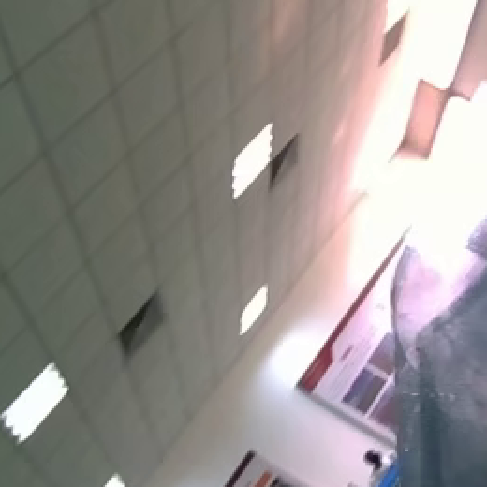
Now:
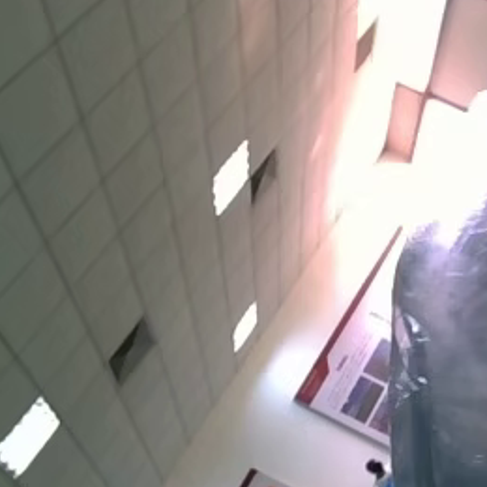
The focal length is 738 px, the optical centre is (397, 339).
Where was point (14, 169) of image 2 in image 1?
[43, 136]
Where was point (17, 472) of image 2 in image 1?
[21, 438]
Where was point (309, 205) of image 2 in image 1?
[326, 193]
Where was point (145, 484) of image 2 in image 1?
[144, 458]
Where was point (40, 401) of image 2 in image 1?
[50, 368]
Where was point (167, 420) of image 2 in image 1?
[170, 397]
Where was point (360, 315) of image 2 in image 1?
[367, 307]
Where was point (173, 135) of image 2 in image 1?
[199, 114]
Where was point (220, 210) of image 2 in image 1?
[238, 192]
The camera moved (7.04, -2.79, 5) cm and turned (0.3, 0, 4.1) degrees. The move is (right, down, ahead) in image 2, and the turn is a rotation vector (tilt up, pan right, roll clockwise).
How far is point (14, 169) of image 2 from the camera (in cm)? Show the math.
Match in image 1: (43, 136)
Lens distortion: too large to triangulate
Depth: about 399.0 cm
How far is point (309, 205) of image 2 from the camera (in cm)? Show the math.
Match in image 1: (326, 193)
Lens distortion: small
Corrected for the turn = (326, 193) rotated by (-0.3, 0, -4.1) degrees = (316, 202)
Parallax in x = 316 - 309 = 7 px, too small to triangulate
Depth: about 873.2 cm
